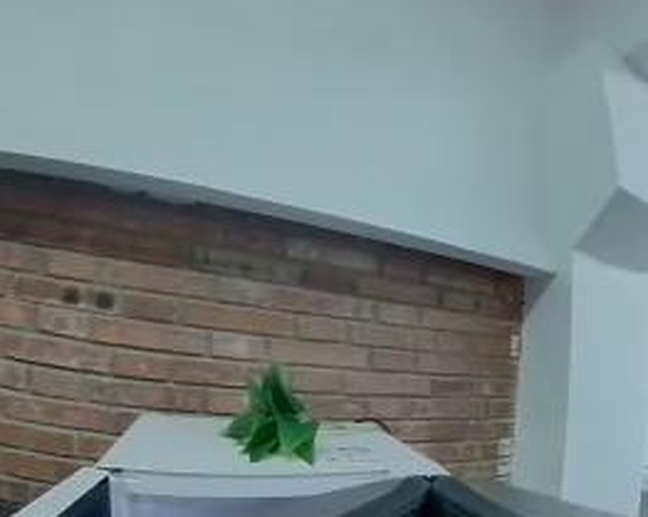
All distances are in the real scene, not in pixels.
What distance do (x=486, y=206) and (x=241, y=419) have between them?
29.06 inches

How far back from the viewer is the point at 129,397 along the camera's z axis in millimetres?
734

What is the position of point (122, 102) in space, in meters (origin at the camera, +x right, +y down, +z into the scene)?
(-0.401, -0.302, 0.713)

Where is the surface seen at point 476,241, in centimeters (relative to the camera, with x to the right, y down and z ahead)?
(36.5, -4.8, 85.7)

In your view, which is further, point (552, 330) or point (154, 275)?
point (552, 330)

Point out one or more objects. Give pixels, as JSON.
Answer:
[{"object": "brick wall", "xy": [11, 290]}]

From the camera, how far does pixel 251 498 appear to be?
0.402m

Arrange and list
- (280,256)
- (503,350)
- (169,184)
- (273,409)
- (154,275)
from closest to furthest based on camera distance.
(273,409), (169,184), (154,275), (280,256), (503,350)

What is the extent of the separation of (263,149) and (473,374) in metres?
0.771

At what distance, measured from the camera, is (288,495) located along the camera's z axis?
0.412 meters

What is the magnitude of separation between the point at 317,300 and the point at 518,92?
0.867 metres

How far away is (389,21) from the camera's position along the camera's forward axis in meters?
0.921

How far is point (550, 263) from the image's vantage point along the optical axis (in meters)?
0.911

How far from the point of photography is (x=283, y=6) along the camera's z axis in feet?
2.770

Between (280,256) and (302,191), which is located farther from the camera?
(280,256)

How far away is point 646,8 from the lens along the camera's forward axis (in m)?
0.822

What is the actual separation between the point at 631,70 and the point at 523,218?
701 millimetres

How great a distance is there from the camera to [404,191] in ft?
2.723
